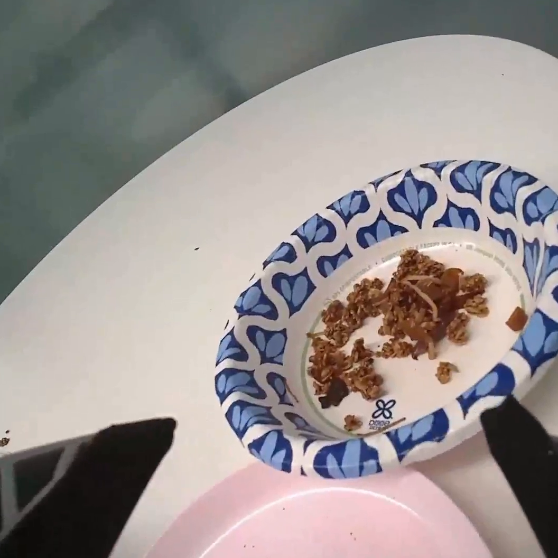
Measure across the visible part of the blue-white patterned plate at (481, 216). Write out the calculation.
Physical size: about 16.8 cm
Edges: (242, 441), (557, 195)
Apparent size = sqrt((557 - 242)^2 + (441 - 195)^2) = 400 px
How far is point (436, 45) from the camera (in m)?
0.526
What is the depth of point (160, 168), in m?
0.788
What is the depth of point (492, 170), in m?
0.246
